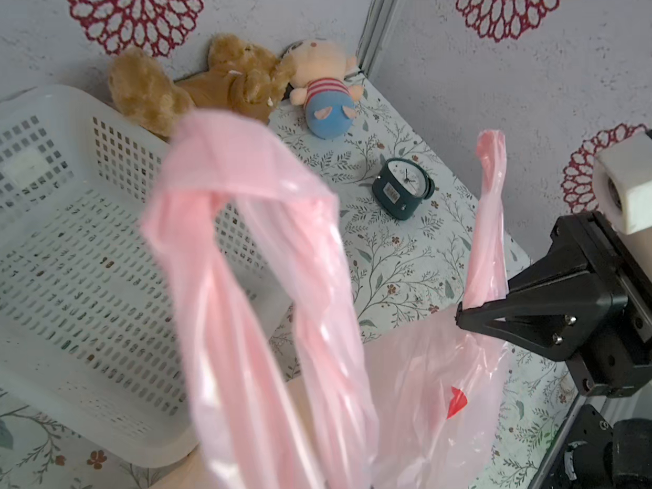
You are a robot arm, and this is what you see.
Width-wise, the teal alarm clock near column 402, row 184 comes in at 0.09 m.
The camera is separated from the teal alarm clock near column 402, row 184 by 0.57 m.
